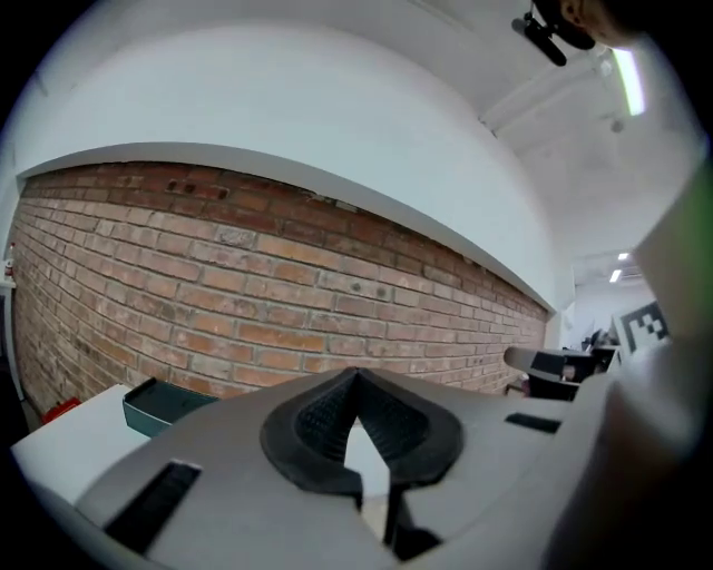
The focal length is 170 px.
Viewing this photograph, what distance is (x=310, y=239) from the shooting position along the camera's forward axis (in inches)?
18.20

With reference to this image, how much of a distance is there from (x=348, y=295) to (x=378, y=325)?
136mm

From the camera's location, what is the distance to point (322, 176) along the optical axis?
0.36 m

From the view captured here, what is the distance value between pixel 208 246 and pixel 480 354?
119.8 cm

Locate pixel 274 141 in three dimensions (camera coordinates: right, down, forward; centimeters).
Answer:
(-18.9, -33.5, 29.6)

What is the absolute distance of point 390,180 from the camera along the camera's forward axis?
402 millimetres

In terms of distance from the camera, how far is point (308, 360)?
0.43 m

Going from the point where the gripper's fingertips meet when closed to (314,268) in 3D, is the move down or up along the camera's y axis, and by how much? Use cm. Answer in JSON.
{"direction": "up", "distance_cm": 10.1}

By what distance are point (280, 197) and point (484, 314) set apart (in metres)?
1.03

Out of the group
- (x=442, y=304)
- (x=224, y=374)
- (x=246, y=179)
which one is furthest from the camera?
(x=442, y=304)

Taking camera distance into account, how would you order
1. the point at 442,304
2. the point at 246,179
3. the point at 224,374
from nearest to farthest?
the point at 224,374, the point at 246,179, the point at 442,304

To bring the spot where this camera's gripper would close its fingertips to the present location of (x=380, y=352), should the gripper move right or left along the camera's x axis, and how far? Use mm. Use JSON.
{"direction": "right", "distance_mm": 68}

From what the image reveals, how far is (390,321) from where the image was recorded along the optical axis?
534 mm

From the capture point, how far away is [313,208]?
1.544 feet

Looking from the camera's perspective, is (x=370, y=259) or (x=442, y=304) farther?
(x=442, y=304)

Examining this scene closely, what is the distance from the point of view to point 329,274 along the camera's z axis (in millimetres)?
475

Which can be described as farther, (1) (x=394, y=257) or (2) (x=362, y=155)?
(1) (x=394, y=257)

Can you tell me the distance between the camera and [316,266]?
46.3 cm

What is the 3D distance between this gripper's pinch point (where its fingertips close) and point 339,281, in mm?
384

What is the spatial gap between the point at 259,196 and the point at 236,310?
32.5 cm

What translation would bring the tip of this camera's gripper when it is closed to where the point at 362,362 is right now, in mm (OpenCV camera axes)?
(11, 181, 378)

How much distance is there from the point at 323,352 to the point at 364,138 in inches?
24.27

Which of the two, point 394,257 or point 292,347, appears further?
point 394,257

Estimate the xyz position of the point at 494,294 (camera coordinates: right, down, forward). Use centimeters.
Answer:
(78.5, 4.9, 80.4)

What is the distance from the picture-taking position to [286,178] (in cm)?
37.8

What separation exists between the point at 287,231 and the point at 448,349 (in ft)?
2.42

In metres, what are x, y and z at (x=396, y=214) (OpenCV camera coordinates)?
(0.118, -0.213, 0.471)
